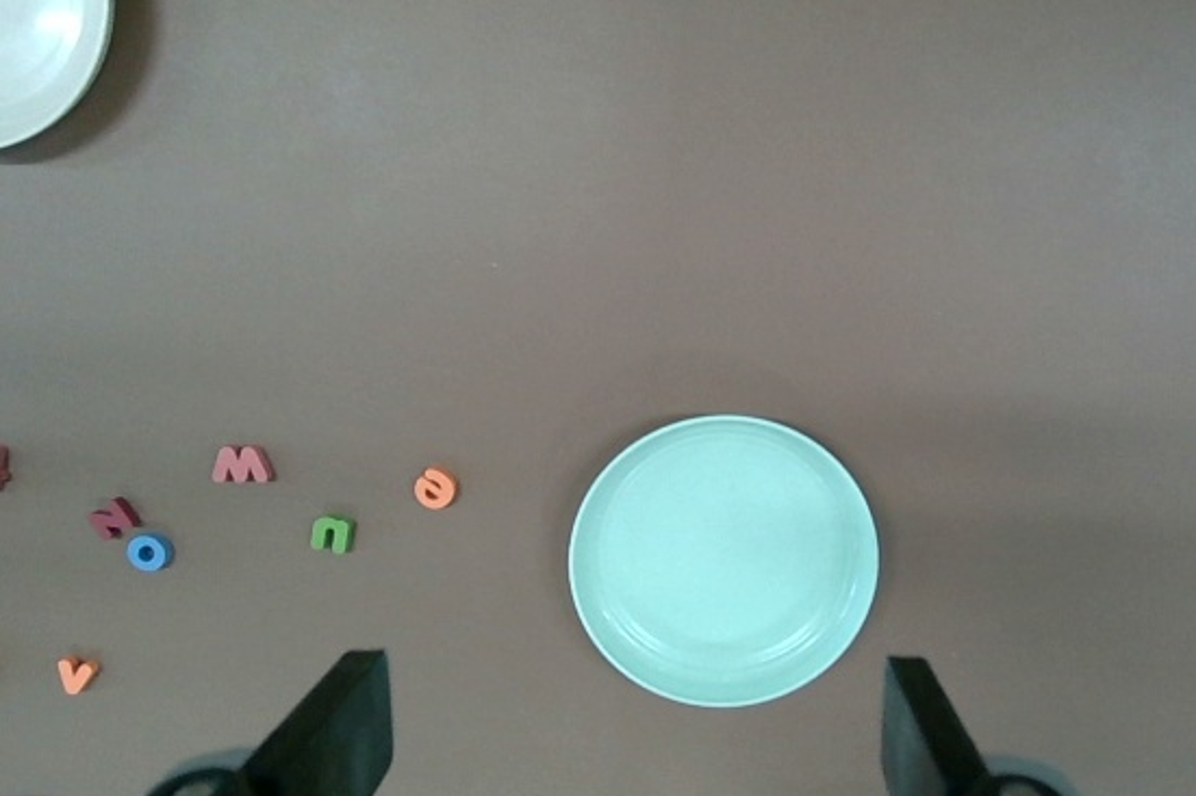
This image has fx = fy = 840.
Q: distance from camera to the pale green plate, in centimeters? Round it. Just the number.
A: 56
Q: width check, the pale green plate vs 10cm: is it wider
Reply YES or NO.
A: YES
